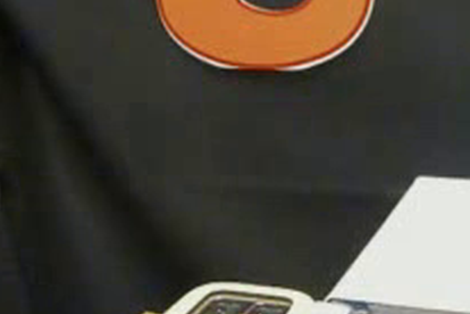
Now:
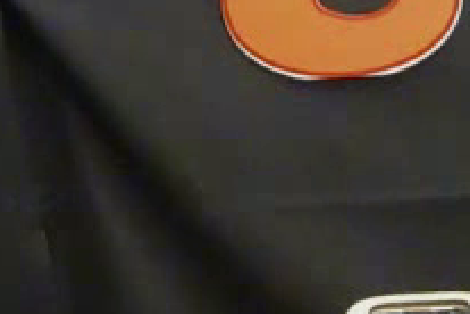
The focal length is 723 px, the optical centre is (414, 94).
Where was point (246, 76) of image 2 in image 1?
[175, 60]
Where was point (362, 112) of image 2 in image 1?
[275, 104]
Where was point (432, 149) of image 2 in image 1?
[331, 145]
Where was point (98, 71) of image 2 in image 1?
[48, 49]
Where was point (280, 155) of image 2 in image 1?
[196, 138]
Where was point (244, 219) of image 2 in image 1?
[162, 192]
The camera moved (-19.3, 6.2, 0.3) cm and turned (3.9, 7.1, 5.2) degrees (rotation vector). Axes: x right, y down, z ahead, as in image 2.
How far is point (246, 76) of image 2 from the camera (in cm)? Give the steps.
Same point in image 1: (175, 60)
Lens distortion: too large to triangulate
Estimated depth ≈ 74.0 cm
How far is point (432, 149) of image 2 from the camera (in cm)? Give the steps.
Same point in image 1: (331, 145)
Lens distortion: too large to triangulate
Estimated depth ≈ 74.6 cm
